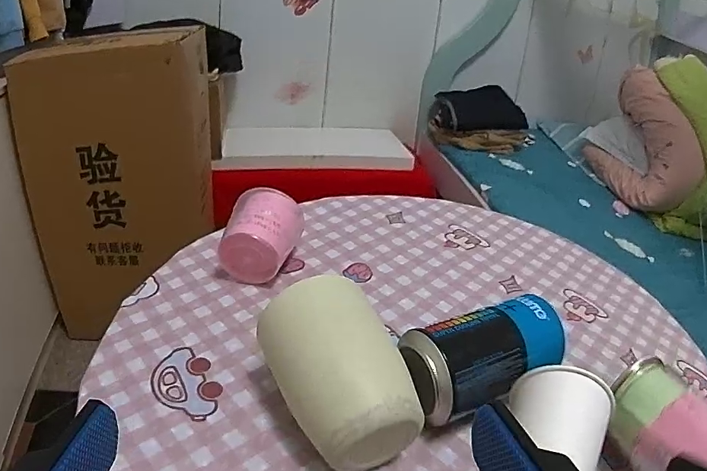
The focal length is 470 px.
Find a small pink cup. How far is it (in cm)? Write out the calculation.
Location: (262, 233)
Edges: (233, 277), (284, 193)
Size in pixels = √((284 - 233)² + (277 - 193)²) = 98 px
Actual size ≈ 8.6 cm
Depth = focal length × actual size / size in pixels = 470 × 8.6 / 98 = 41.2 cm
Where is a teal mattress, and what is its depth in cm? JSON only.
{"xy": [541, 191], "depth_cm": 123.8}
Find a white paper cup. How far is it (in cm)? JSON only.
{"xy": [562, 408], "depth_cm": 21.9}
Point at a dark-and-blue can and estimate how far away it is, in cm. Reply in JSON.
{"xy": [469, 360], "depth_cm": 25.4}
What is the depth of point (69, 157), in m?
0.95
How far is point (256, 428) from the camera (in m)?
0.28
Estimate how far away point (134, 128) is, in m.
0.93
